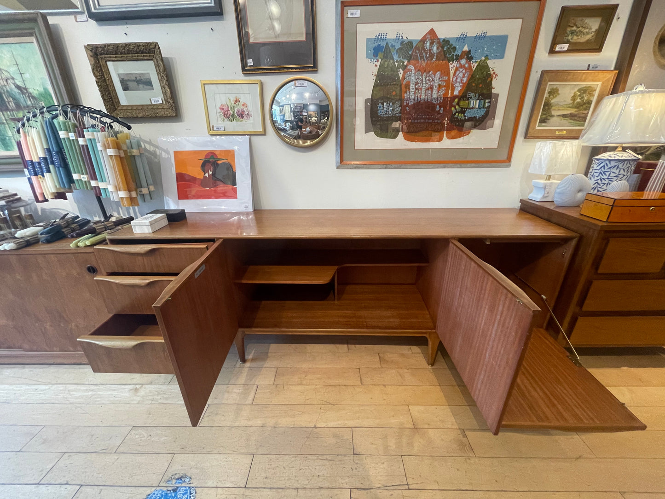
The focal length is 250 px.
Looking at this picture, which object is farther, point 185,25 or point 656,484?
point 185,25

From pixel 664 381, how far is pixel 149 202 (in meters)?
2.86

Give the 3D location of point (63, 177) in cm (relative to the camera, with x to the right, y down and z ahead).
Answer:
(-136, -36, 125)

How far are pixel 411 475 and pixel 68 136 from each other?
79.9 inches

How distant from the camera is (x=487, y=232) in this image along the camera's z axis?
3.42ft

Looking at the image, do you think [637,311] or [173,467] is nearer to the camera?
[173,467]

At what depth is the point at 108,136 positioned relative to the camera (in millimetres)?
1161

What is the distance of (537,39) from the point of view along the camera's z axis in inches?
46.6

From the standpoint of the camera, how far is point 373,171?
1.43 metres

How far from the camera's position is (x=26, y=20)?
118 cm

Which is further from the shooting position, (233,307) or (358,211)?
(358,211)

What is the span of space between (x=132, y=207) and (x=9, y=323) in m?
0.77

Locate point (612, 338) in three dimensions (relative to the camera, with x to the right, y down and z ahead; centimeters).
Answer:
(128, 40, 113)

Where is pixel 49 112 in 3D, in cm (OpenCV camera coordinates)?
(-139, -67, 121)

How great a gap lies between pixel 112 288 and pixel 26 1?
1461 millimetres

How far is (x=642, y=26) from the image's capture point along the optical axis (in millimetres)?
1126

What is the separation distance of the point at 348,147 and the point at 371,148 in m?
0.13

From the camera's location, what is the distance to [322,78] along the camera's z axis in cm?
127

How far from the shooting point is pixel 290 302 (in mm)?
1440

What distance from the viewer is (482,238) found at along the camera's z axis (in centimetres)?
103

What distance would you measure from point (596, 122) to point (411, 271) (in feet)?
3.53
